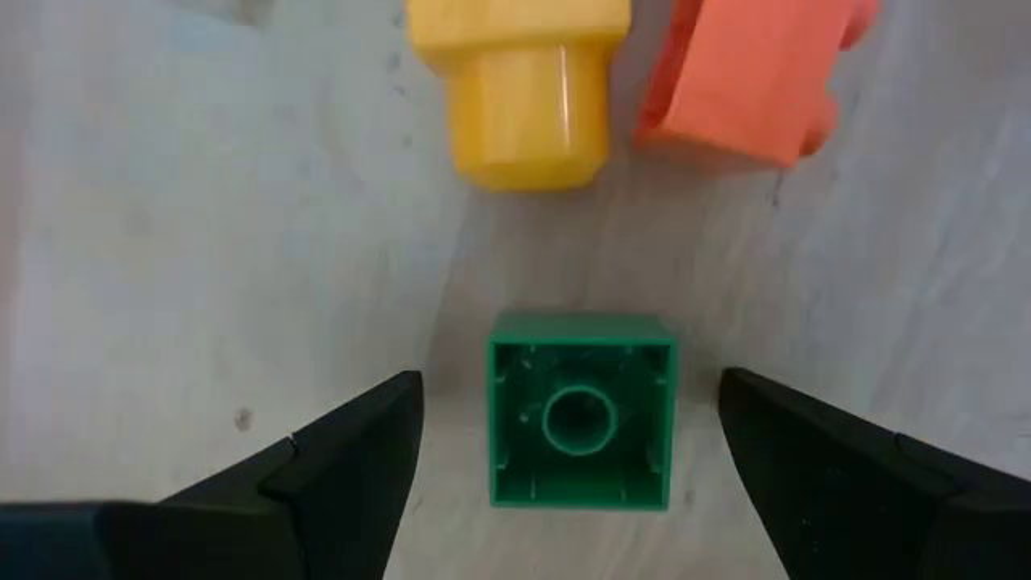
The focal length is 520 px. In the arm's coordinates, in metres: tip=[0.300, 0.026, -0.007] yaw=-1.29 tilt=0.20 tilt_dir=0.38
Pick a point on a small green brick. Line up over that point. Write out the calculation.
Small green brick: at (580, 410)
Spot straight below the gripper: (567, 386)
Error right in the picture ≈ 0.002 m
Error up in the picture ≈ 0.002 m
Picture right, in the arm's axes = (cos(yaw), sin(yaw)) = (cos(-1.29), sin(-1.29)) = (0.277, -0.961)
Picture up, in the arm's axes = (-sin(yaw), cos(yaw)) = (0.961, 0.277)
Move = error right × picture right + error up × picture up = 0.002 × (0.277, -0.961) + 0.002 × (0.961, 0.277) = (0.002, -0.001) m
New position = tip + move = (0.300, 0.026) + (0.002, -0.001) = (0.302, 0.025) m
Distance to move = √(0.002² + (-0.001)²) = 0.002 m
Lined up already (within 0.02 m)? 0.002 < 0.02, so yes
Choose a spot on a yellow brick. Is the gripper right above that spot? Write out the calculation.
Yellow brick: at (524, 81)
Spot straight below the gripper: (567, 386)
Error right in the picture ≈ -0.009 m
Error up in the picture ≈ 0.053 m
Picture right, in the arm's axes = (cos(yaw), sin(yaw)) = (cos(-1.29), sin(-1.29)) = (0.277, -0.961)
Picture up, in the arm's axes = (-sin(yaw), cos(yaw)) = (0.961, 0.277)
Move = error right × picture right + error up × picture up = -0.009 × (0.277, -0.961) + 0.053 × (0.961, 0.277) = (0.048, 0.023) m
New position = tip + move = (0.300, 0.026) + (0.048, 0.023) = (0.348, 0.049) m
Distance to move = √(0.048² + 0.023²) = 0.053 m
Lined up (within 0.02 m)? 0.053 ≥ 0.02, so no
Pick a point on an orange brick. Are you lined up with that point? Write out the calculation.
Orange brick: at (749, 73)
Spot straight below the gripper: (567, 386)
Error right in the picture ≈ 0.022 m
Error up in the picture ≈ 0.053 m
Picture right, in the arm's axes = (cos(yaw), sin(yaw)) = (cos(-1.29), sin(-1.29)) = (0.277, -0.961)
Picture up, in the arm's axes = (-sin(yaw), cos(yaw)) = (0.961, 0.277)
Move = error right × picture right + error up × picture up = 0.022 × (0.277, -0.961) + 0.053 × (0.961, 0.277) = (0.057, -0.006) m
New position = tip + move = (0.300, 0.026) + (0.057, -0.006) = (0.357, 0.020) m
Distance to move = √(0.057² + (-0.006)²) = 0.057 m
Lined up (within 0.02 m)? 0.057 ≥ 0.02, so no
